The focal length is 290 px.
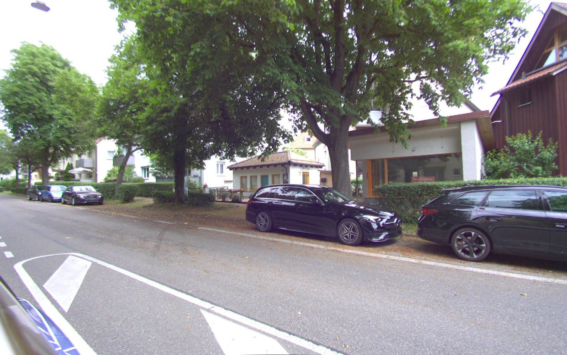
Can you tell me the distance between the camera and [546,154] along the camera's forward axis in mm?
11282

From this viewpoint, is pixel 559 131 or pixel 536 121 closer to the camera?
pixel 559 131

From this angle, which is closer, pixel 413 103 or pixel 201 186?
pixel 413 103

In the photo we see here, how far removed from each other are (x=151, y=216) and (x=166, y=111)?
453 cm

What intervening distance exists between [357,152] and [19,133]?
40.2 metres

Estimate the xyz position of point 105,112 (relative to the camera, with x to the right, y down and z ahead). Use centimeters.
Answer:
(-880, -313, 1492)

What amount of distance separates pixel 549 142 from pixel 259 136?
1234cm

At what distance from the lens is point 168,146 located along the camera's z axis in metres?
14.8

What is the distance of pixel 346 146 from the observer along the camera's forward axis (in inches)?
412

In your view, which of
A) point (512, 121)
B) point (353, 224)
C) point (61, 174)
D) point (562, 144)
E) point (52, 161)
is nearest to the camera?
point (353, 224)

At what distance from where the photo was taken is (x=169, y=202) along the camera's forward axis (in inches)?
709

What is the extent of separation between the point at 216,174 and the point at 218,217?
1593 centimetres

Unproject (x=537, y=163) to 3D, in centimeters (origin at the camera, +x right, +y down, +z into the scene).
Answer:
(1038, -52, 1182)

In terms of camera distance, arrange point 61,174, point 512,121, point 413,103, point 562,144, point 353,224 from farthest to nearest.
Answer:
point 61,174 > point 512,121 > point 562,144 > point 413,103 > point 353,224

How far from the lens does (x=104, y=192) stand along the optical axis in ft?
77.8

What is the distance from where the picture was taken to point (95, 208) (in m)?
18.4

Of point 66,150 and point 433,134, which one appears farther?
point 66,150

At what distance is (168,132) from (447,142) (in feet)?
42.3

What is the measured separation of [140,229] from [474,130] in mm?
13146

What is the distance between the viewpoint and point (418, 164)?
1833 centimetres

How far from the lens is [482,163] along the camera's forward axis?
539 inches

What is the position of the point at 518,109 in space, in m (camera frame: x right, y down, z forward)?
(11.11, -3.00, 13.69)

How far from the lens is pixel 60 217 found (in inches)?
525
